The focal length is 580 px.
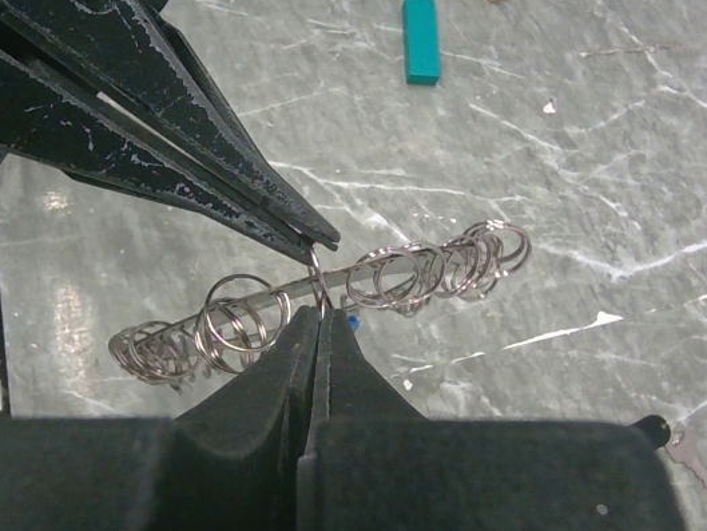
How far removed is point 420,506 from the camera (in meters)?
0.031

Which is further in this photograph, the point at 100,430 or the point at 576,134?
the point at 576,134

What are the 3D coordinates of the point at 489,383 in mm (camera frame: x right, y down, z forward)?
(97, 83, 417)

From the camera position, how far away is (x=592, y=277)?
451 mm

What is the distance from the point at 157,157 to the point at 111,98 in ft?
0.047

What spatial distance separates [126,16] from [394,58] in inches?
15.58

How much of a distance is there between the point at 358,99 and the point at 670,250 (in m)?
0.278

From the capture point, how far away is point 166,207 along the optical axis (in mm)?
411

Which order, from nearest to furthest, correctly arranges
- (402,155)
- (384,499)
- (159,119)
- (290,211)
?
(384,499) < (159,119) < (290,211) < (402,155)

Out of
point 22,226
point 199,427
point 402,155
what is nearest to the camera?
point 199,427

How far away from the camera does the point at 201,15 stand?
1.492 ft

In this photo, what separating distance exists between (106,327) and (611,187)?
400 mm

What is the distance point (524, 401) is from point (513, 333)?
49 millimetres

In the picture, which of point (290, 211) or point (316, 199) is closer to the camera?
point (290, 211)

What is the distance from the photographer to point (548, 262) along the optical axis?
0.448 m

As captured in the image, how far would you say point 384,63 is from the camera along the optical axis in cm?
47.0

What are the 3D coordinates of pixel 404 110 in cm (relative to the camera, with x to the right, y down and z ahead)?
(4.1, -12.4, 46.2)

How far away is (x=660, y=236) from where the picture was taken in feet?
1.542

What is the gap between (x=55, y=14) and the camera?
3.81 inches

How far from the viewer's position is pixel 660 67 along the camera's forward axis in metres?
0.513

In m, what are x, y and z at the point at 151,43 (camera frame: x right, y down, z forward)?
(-0.039, -0.043, 0.109)

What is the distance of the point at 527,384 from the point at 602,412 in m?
0.059
